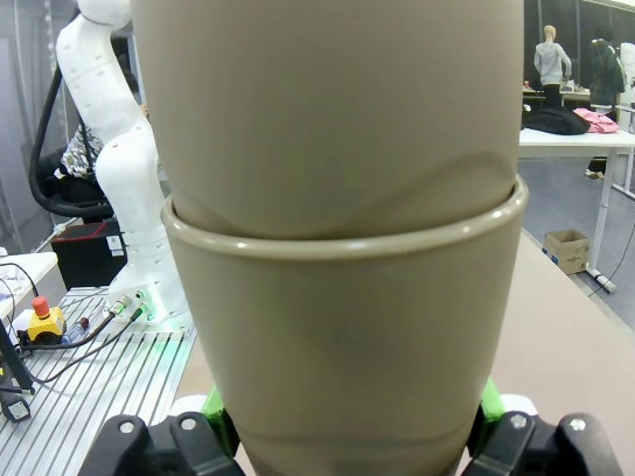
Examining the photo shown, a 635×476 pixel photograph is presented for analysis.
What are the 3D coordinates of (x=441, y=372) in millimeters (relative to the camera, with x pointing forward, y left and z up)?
(80, -25, -27)

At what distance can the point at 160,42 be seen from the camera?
61 millimetres

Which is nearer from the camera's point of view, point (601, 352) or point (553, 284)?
point (601, 352)

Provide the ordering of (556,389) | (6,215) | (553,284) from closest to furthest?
(556,389), (553,284), (6,215)

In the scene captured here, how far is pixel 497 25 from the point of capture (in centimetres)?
5.8

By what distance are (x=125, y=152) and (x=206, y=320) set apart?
28.24 inches

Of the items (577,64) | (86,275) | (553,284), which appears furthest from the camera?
(577,64)

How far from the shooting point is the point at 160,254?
0.83 metres

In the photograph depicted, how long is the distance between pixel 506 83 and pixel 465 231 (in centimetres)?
2.6

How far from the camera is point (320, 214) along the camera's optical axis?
0.213ft

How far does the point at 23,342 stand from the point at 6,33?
12.025ft

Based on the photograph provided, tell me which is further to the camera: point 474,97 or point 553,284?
point 553,284

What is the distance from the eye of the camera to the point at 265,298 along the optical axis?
0.233 ft

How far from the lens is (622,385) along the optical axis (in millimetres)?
390

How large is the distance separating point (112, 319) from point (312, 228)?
2.813 ft

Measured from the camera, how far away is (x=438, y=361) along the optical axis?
7.8cm

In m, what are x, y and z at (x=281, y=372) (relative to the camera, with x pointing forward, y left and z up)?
(0.079, 0.007, -0.026)

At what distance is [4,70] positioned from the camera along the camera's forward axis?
285.7cm

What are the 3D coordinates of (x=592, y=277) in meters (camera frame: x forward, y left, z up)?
(2.219, -1.696, -0.240)

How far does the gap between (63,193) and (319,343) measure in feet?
10.56

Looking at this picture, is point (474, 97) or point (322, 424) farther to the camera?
point (322, 424)

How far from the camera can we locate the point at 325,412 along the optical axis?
0.270ft

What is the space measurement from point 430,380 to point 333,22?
6.7cm
